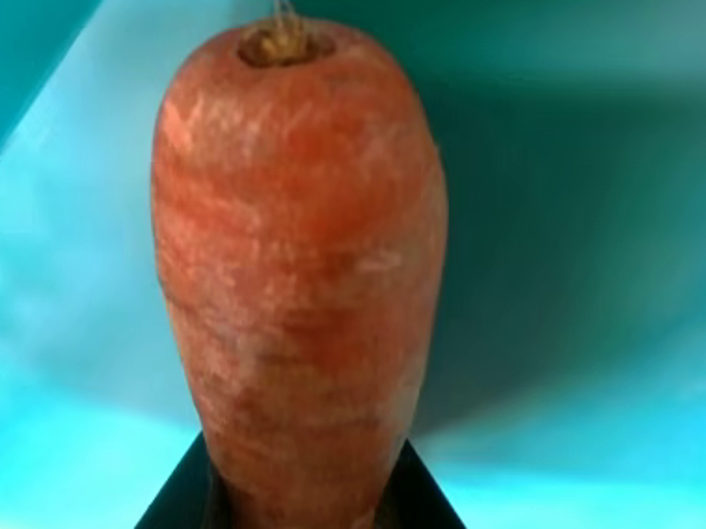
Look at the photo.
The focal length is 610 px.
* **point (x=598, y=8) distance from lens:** 6 cm.
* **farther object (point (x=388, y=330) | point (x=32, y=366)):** Point (x=32, y=366).
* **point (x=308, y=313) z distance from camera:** 6 cm.
